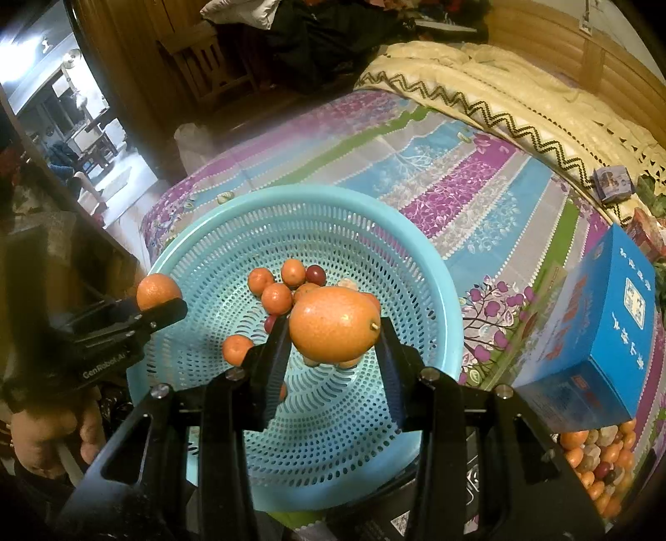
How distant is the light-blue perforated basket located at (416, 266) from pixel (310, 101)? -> Just about 1.009 m.
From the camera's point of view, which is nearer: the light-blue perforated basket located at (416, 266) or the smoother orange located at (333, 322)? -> It looks like the smoother orange is nearer.
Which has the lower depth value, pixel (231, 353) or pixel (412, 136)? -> Should be pixel (231, 353).
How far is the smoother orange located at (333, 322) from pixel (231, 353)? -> They're about 0.223 m apart.
